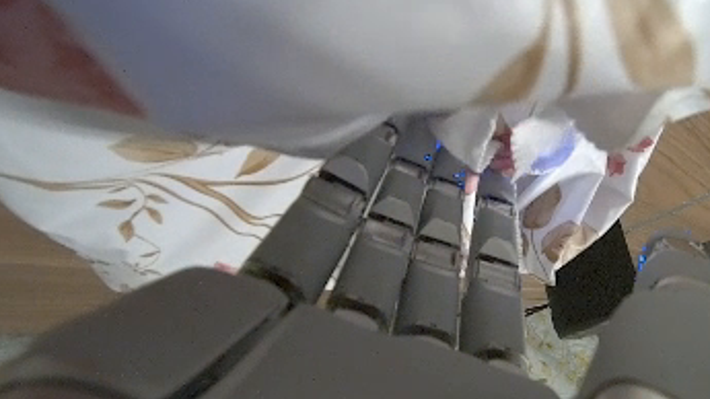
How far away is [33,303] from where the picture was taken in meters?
0.405

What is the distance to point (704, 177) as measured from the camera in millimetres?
354

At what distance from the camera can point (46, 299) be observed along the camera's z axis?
40.1 cm

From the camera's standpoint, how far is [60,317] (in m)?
0.442
